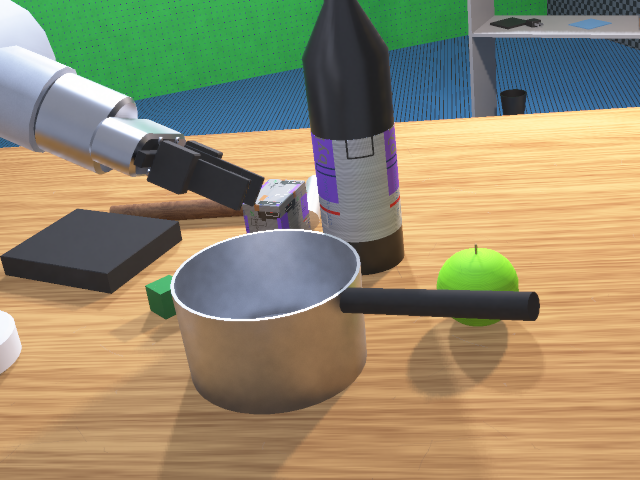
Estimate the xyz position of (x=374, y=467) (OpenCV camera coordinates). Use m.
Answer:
(0.042, 0.176, 0.707)

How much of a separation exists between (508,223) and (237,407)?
1.414 feet

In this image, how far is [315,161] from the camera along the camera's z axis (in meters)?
0.96

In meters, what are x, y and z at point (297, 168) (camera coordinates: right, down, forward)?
(-0.032, -0.101, 1.293)

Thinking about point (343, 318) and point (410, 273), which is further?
point (410, 273)

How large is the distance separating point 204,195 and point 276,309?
0.34m

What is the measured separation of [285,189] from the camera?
98.5cm

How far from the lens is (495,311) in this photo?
681 millimetres

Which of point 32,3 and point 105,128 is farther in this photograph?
point 32,3

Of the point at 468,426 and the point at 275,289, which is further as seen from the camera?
the point at 275,289

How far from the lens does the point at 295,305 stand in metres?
0.92

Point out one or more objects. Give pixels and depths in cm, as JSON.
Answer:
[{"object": "block", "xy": [161, 297], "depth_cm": 93.7}]

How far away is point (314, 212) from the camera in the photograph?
3.591 ft

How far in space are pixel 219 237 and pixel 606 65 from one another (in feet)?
11.05

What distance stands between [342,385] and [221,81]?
3852 millimetres

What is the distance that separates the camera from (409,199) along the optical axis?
115.4 centimetres

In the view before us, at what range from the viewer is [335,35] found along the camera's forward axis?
0.89m

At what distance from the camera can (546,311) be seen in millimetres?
881
